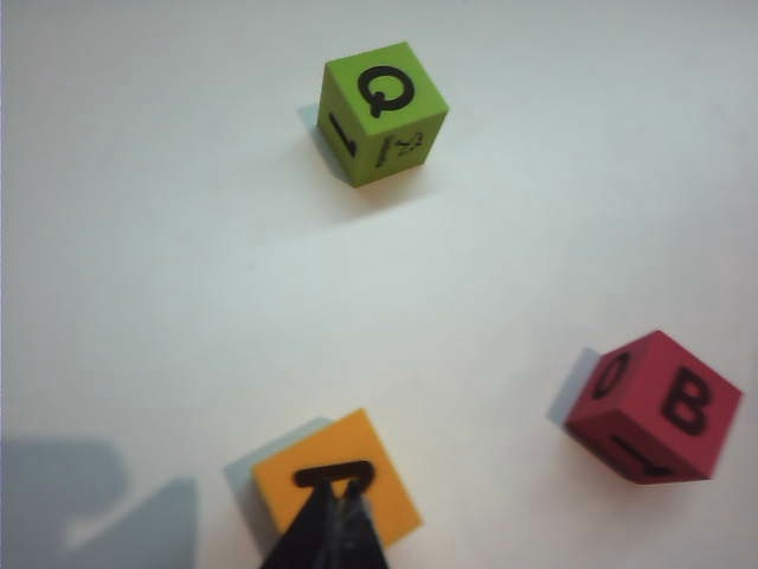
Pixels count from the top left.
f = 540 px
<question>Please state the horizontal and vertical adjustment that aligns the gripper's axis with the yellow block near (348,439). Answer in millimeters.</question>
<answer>Move the gripper 8 millimeters to the left and 78 millimeters down.</answer>
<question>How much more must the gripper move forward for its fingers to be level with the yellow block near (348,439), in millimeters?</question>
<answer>It's 93 millimeters.</answer>
